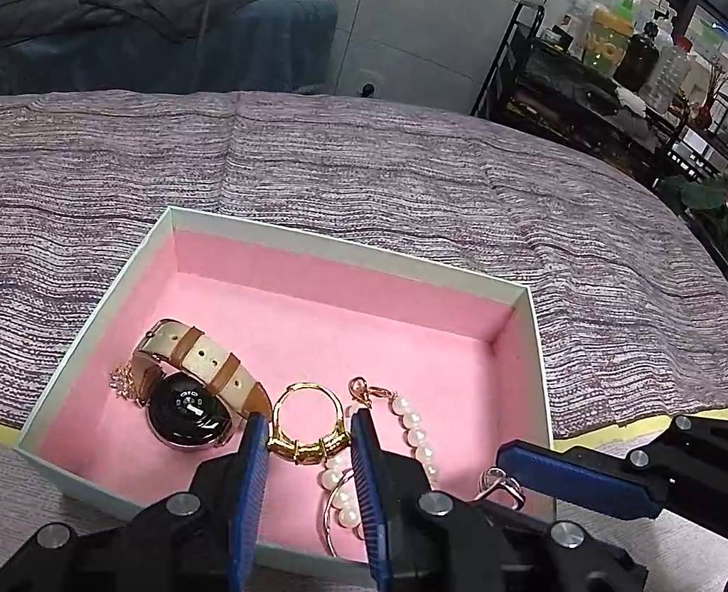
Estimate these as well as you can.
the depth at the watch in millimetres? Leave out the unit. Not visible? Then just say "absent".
183
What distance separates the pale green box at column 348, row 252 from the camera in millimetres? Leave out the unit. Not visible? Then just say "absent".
224
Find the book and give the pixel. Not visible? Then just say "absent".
absent
